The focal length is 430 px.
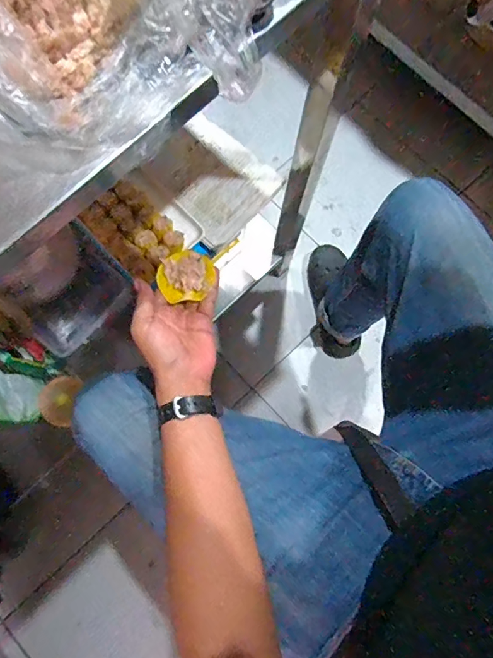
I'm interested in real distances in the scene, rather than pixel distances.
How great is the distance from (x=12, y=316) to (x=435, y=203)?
0.774 m

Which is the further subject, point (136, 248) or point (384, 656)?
point (136, 248)

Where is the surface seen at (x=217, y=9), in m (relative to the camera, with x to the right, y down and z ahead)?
(-0.021, -0.225, 0.317)

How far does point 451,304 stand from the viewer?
50.6cm

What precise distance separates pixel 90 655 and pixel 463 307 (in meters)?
1.106

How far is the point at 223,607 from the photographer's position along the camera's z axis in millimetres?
357

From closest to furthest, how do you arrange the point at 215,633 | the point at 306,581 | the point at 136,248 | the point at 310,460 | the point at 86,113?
the point at 86,113 → the point at 215,633 → the point at 306,581 → the point at 310,460 → the point at 136,248

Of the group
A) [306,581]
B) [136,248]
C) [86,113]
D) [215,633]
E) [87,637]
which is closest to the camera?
[86,113]

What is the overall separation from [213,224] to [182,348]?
1.123 ft

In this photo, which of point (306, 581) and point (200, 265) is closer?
point (306, 581)

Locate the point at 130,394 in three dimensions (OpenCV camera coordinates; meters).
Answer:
(-0.136, 0.077, 0.488)

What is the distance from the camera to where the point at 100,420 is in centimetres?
46.6

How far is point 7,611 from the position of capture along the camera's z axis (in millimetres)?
894

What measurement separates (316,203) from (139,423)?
0.880 m

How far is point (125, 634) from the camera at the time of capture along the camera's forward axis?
1.013m

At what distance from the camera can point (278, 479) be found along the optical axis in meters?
0.454

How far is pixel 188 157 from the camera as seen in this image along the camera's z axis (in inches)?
30.72

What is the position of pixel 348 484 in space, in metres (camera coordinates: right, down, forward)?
(0.109, 0.167, 0.453)

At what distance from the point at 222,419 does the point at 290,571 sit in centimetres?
17.6

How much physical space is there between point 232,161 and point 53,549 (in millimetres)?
994

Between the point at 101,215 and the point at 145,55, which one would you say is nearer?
the point at 145,55

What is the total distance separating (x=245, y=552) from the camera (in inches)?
15.19

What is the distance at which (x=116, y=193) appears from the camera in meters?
0.741
